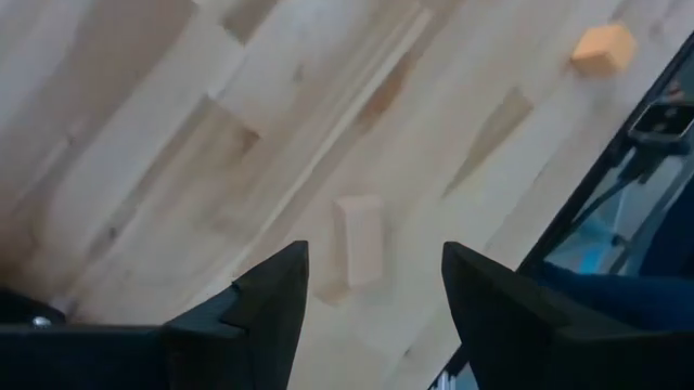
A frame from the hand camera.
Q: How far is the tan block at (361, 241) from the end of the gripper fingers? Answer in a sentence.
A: That's about 17.4 centimetres.
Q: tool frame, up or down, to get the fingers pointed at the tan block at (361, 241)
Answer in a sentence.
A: Move down.
